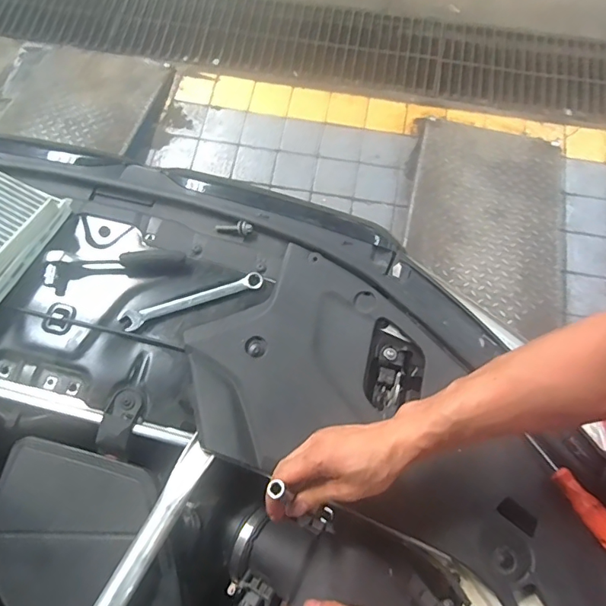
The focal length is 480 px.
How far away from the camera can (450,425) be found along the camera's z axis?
1.514 feet

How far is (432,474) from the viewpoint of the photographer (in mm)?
591

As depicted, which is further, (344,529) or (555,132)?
(555,132)

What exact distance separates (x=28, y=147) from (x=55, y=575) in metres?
0.649

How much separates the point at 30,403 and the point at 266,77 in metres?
1.836

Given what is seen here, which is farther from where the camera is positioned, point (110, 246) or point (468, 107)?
point (468, 107)

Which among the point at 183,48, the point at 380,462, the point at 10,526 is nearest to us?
the point at 380,462

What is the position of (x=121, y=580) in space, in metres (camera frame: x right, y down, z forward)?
(-0.192, 0.294, 0.507)

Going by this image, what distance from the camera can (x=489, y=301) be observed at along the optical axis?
1.470 metres

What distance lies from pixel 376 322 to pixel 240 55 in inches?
73.36

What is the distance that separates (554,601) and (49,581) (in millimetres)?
574

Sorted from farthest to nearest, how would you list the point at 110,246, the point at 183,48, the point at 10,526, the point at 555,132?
the point at 183,48 → the point at 555,132 → the point at 110,246 → the point at 10,526

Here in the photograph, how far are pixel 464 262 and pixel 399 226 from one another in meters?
0.273

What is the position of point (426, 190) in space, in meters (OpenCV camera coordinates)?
(0.433, -0.393, 1.676)

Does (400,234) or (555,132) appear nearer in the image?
(400,234)

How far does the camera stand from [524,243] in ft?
5.197

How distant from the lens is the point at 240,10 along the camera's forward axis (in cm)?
220.2

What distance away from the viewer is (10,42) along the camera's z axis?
2.120 metres

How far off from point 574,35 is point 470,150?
876 millimetres

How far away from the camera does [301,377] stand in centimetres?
63.0

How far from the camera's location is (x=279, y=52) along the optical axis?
211.7 centimetres

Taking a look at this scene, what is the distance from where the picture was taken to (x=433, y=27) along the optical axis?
211.6 centimetres

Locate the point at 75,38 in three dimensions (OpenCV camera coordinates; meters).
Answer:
(-1.036, -1.206, 2.183)
